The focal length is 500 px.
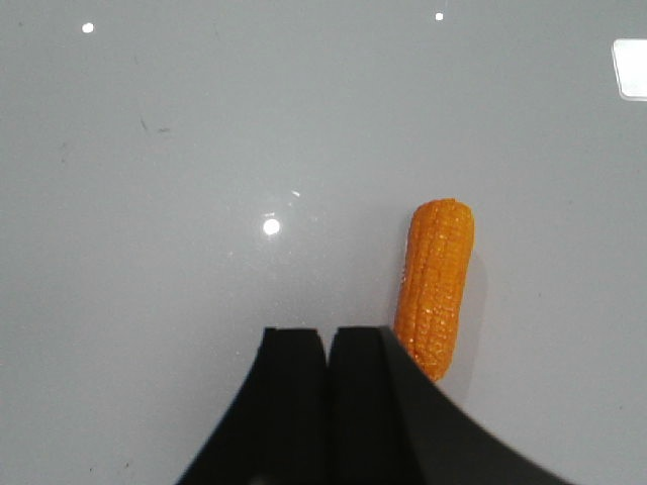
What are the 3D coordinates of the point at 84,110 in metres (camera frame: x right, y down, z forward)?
(-0.223, -0.114, 0.475)

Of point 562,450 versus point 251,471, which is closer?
point 251,471

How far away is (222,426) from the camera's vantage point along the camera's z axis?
0.266ft

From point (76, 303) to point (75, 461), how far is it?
110mm

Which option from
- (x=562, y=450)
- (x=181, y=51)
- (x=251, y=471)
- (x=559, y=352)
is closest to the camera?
(x=251, y=471)

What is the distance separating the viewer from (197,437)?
0.32 m

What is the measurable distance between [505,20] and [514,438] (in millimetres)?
384

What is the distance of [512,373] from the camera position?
0.33 m

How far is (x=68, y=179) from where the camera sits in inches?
17.11

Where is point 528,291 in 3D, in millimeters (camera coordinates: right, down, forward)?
(146, 42, 351)

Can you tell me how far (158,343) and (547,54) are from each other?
418mm

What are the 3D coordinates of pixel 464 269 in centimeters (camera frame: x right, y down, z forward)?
(9.4, 2.5, 32.6)

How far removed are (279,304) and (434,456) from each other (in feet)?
0.96

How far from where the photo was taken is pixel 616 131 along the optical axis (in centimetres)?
41.2

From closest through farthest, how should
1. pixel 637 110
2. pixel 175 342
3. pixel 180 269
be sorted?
1. pixel 175 342
2. pixel 180 269
3. pixel 637 110

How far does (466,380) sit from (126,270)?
259mm

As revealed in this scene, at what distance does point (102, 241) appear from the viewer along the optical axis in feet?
1.31

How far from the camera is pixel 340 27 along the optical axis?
505 mm

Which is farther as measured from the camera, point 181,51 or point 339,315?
point 181,51

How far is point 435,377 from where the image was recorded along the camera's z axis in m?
0.30

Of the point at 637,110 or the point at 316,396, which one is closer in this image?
the point at 316,396

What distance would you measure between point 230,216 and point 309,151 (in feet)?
0.29

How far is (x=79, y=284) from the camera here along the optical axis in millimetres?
381
